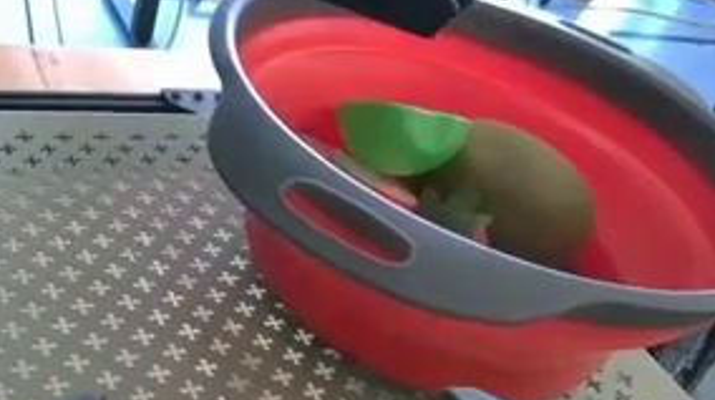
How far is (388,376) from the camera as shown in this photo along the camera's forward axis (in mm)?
258

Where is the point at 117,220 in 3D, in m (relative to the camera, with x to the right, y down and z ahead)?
(-0.088, 0.007, 0.290)

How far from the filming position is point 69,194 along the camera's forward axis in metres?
0.292

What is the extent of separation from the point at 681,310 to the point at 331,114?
0.506ft

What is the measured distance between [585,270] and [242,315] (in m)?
0.138

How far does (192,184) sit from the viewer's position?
1.070ft

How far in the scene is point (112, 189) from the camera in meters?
0.303

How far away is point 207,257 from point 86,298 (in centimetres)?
5.1

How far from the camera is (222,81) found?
0.229m

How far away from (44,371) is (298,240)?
9.4 centimetres

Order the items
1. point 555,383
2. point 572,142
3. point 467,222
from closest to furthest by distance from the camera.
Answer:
point 555,383
point 467,222
point 572,142

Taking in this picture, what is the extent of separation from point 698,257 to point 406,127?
111mm

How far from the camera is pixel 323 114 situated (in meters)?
0.322

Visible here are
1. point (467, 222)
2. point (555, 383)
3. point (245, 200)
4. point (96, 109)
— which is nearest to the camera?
point (245, 200)

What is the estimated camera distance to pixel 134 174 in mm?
316

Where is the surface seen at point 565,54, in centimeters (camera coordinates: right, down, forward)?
(8.4, -5.9, 36.6)

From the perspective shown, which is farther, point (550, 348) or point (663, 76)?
point (663, 76)

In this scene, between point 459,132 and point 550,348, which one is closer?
point 550,348

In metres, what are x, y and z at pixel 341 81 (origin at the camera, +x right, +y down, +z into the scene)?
(-0.008, -0.047, 0.337)

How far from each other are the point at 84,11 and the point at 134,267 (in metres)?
2.650

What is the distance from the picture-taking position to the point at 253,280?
0.290 meters

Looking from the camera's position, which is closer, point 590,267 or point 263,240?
point 263,240

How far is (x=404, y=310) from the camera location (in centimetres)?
23.1
